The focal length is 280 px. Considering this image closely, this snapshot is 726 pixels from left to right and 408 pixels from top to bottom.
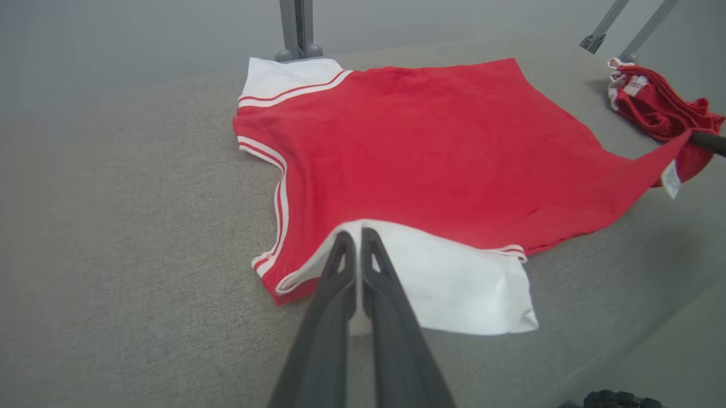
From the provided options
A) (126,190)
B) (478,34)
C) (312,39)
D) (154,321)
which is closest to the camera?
(154,321)

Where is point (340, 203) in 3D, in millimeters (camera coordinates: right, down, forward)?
(-20, -12, 256)

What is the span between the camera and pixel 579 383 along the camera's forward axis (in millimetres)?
218

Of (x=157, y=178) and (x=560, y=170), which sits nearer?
(x=157, y=178)

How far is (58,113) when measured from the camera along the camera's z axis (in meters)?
0.315

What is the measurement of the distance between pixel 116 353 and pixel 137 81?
630 mm

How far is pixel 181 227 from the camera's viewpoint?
9.22 inches

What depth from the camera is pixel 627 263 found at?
275mm

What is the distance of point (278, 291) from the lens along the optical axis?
0.685 ft

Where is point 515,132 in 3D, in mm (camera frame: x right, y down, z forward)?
(183, -100, 329)

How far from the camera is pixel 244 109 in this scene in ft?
0.988

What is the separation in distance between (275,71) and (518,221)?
0.327 m

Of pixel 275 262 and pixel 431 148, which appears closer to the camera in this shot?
pixel 275 262

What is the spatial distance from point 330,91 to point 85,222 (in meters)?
0.277

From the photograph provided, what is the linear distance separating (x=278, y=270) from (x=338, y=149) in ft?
0.451

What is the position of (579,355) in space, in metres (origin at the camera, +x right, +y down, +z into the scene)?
(0.183, 0.118, 0.227)

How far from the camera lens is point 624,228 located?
11.59 inches

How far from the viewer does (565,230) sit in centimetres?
25.6

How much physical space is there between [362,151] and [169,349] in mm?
234

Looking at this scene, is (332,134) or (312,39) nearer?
(332,134)

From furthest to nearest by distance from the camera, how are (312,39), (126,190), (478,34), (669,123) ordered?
(478,34) > (312,39) > (669,123) > (126,190)

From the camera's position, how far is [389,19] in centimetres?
67.3

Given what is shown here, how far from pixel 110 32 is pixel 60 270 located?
0.537m
